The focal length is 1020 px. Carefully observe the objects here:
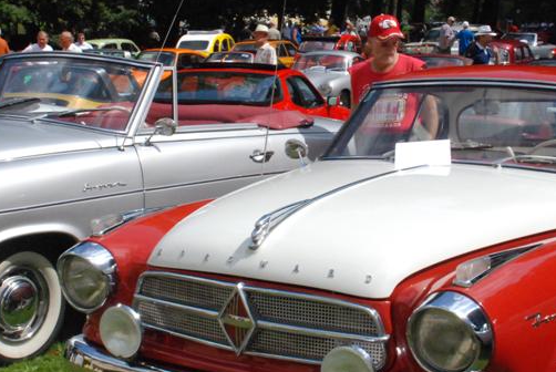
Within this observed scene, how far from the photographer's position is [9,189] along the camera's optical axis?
542cm

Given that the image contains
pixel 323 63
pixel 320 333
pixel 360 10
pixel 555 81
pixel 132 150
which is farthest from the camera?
pixel 360 10

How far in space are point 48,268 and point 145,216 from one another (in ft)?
4.02

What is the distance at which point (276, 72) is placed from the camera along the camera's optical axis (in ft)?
36.3

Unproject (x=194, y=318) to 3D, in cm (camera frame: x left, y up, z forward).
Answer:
(32, -50, 389)

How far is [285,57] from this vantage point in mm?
25004

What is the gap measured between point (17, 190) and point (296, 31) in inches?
1130

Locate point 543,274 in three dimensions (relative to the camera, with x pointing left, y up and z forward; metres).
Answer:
(-0.92, -0.30, 3.60)

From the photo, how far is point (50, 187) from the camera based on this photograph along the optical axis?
18.4 feet

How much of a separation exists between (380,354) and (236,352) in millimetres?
573

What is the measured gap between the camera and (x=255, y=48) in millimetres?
23534

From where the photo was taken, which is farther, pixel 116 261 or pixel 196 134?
pixel 196 134

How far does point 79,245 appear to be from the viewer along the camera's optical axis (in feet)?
14.2

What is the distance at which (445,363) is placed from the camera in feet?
11.1

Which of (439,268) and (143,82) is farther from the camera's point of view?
(143,82)

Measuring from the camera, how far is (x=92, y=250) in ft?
13.9

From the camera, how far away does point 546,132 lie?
483 cm

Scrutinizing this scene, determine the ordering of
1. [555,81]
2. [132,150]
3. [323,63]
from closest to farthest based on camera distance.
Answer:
[555,81] < [132,150] < [323,63]

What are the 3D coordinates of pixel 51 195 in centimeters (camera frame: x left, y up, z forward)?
(125, -5, 561)

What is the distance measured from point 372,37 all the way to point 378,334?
3464 millimetres

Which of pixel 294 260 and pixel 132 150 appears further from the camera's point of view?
pixel 132 150

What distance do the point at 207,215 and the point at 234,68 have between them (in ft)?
22.3

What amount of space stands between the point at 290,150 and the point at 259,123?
197 centimetres
